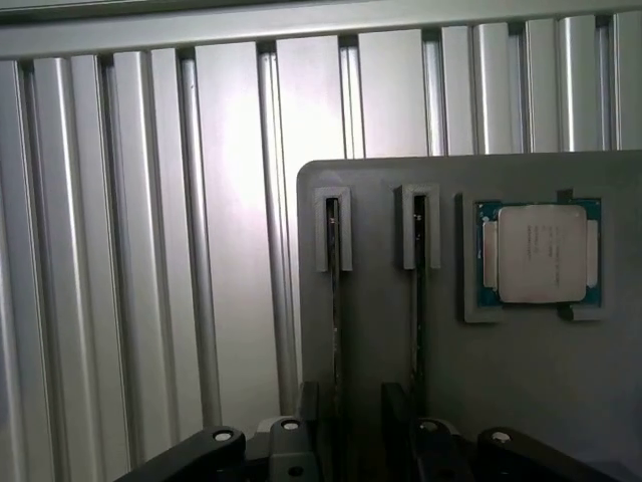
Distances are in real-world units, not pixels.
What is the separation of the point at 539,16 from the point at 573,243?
110 millimetres

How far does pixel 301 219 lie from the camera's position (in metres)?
0.183

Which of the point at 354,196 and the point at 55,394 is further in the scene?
the point at 55,394

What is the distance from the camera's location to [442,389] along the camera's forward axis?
0.605 feet

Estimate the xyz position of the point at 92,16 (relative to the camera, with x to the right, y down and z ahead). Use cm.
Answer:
(-11.4, -11.5, 19.6)

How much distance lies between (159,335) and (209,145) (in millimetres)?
100

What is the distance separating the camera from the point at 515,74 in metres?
0.188

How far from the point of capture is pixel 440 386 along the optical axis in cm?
18.4

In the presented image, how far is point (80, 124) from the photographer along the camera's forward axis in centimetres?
19.7

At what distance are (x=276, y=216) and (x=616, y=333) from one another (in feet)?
0.553

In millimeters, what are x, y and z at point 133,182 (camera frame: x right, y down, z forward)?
(-94, -32, 197)

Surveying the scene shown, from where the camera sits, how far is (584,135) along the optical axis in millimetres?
186

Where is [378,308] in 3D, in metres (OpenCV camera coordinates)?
(0.027, 0.029, 0.183)

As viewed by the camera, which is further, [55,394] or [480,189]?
[55,394]

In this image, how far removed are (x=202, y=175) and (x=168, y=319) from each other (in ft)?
0.248

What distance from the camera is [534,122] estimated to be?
187 mm

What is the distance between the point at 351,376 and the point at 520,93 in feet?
0.515

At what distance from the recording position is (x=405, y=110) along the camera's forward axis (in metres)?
0.190

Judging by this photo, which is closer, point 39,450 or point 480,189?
point 480,189

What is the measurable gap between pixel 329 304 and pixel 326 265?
0.089 feet

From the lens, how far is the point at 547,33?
185mm
